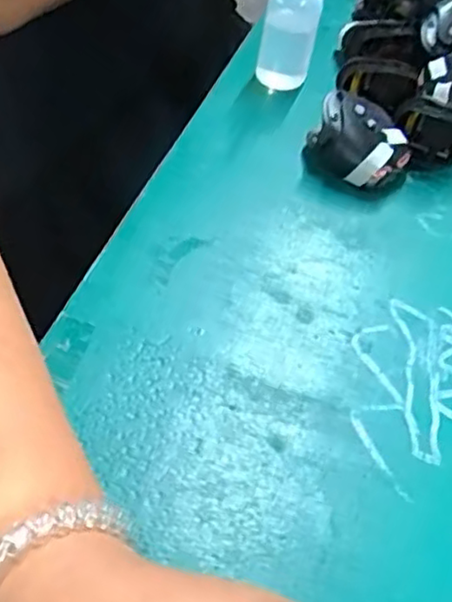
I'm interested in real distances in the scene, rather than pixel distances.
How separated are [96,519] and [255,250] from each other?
20.5 cm

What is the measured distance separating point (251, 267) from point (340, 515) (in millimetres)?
141

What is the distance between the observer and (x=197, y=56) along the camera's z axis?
0.73m

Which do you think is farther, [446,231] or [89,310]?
[446,231]

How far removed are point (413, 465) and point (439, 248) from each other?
15.0 cm

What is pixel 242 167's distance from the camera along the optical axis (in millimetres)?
441

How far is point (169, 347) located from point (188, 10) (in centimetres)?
51.0

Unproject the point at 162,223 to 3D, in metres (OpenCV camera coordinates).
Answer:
(-0.037, -0.045, 0.387)

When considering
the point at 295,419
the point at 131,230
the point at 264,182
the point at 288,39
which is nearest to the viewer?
the point at 295,419

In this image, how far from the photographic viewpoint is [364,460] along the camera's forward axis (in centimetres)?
29.7

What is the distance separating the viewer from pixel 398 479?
29.4cm

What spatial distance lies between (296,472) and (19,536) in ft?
0.45

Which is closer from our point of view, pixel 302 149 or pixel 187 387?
pixel 187 387

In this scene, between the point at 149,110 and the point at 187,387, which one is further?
the point at 149,110

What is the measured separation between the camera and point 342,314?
354 millimetres

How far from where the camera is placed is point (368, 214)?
0.41m

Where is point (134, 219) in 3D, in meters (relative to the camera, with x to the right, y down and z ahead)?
(-0.054, -0.048, 0.389)

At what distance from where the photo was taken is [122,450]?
0.29 m

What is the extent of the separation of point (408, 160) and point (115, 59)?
1.587 ft

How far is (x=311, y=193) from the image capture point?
423 millimetres

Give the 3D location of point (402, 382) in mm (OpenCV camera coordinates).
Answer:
(85, 39, 333)

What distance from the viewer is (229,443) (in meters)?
0.30

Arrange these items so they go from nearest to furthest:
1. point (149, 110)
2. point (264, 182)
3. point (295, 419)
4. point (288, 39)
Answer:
point (295, 419), point (264, 182), point (288, 39), point (149, 110)
